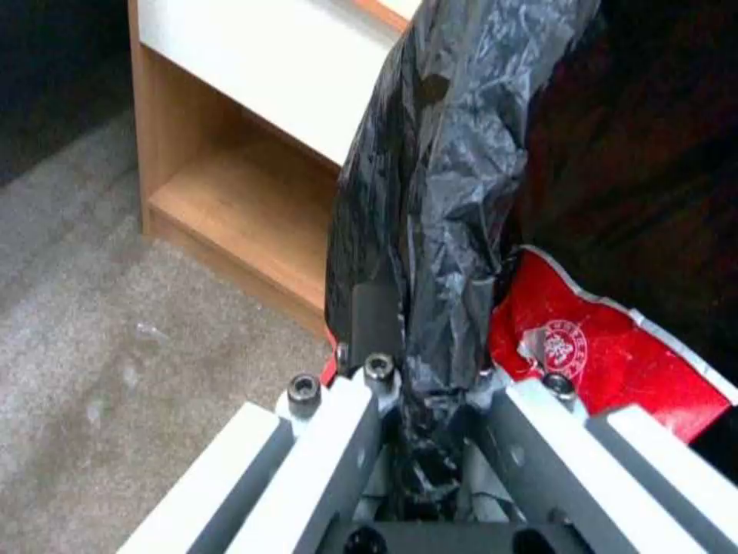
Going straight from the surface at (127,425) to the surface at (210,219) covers 277 mm.
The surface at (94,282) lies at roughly 600 mm from the camera.
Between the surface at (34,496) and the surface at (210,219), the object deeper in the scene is the surface at (210,219).
